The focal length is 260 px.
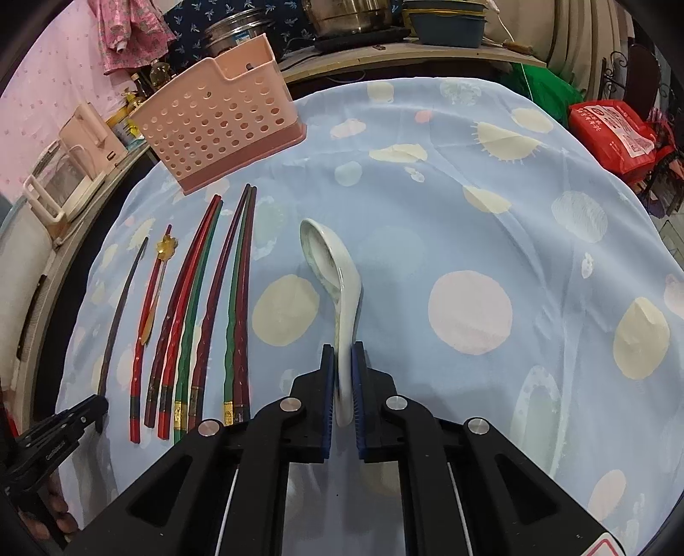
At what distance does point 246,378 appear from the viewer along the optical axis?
14.1 centimetres

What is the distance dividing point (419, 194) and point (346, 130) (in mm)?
151

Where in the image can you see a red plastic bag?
(616, 132)

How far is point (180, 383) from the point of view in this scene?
5.85 inches

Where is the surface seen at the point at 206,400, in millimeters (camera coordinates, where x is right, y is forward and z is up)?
(-86, 140, -71)

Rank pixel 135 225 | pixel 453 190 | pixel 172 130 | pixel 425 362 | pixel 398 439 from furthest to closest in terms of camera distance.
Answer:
pixel 135 225 → pixel 172 130 → pixel 453 190 → pixel 425 362 → pixel 398 439

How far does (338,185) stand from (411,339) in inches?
5.34

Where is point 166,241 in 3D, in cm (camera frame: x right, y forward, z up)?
(-18.4, 22.9, 4.8)

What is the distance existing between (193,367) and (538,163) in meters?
0.30

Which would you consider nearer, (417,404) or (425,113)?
(417,404)

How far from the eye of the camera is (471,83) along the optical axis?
0.746ft

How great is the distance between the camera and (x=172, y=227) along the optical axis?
0.26 meters

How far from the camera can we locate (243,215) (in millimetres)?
217

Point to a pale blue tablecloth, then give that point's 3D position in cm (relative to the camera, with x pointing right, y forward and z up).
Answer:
[427,205], at (5.5, 16.4, 5.4)

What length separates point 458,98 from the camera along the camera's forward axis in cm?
22.8

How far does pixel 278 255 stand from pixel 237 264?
3.5 centimetres

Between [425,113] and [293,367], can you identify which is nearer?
[293,367]

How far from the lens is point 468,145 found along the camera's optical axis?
0.625ft

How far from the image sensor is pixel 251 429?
0.208 ft
